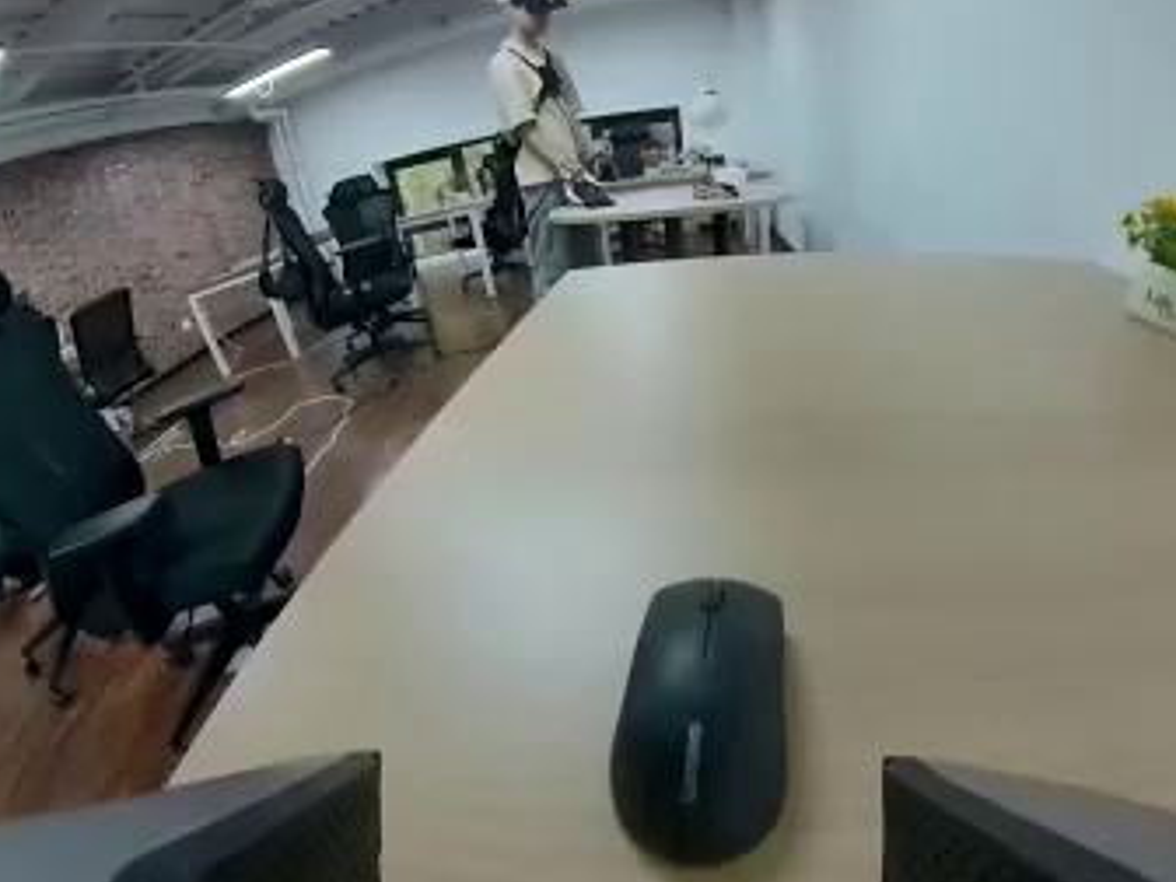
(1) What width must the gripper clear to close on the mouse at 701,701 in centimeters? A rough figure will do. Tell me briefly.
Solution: 6 cm
